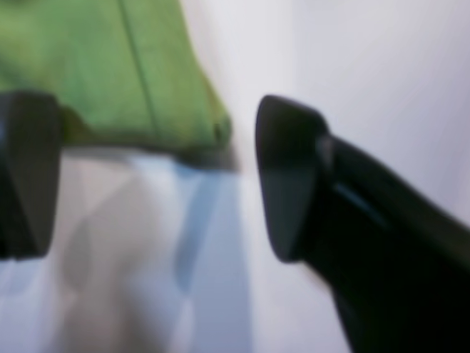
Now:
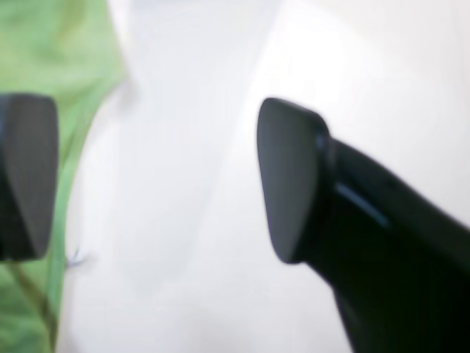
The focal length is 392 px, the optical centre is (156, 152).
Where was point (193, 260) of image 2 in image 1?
hidden
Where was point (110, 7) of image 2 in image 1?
out of view
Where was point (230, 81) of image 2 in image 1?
out of view
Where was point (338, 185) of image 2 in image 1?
on the gripper
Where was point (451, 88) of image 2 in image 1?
out of view
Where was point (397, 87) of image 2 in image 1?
out of view
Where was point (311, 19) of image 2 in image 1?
out of view
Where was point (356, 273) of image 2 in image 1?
on the gripper
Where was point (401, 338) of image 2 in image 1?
on the gripper
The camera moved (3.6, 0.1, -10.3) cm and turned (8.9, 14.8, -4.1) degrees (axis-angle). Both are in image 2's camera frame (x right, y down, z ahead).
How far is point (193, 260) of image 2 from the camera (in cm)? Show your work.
Same point in image 1: hidden, so can't triangulate
Estimated depth: about 25.9 cm
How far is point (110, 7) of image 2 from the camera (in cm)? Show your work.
Same point in image 1: out of view, so can't triangulate
Estimated depth: about 26.6 cm
